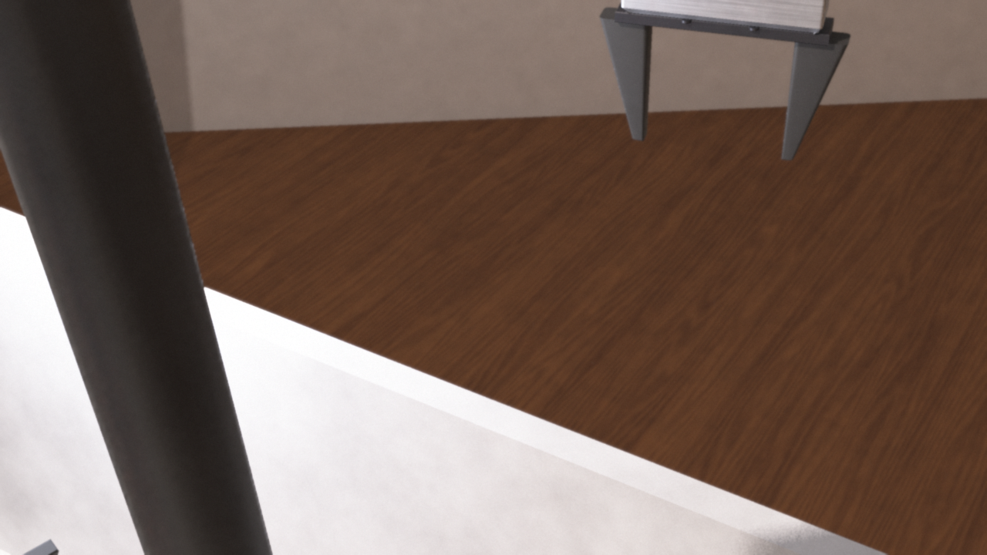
Is the point at <177, 364> in front of the point at <840, 295>, as seen from the camera? Yes.
Not the pixel distance, the real one: how far is the point at <465, 495> from the point at <177, 364>? 0.31 m.
depth from camera for the point at <465, 495> 0.68 m.
What is the range offset of the point at <930, 430> behind the point at <131, 152>? 2.20 m.
What's the depth to the point at <432, 257>? 3.00 m.
How far from the camera would you say the point at <347, 175> is? 3.29 m.
Please estimate how far the point at <131, 152> lies from the point at <432, 257>. 2.65 m.
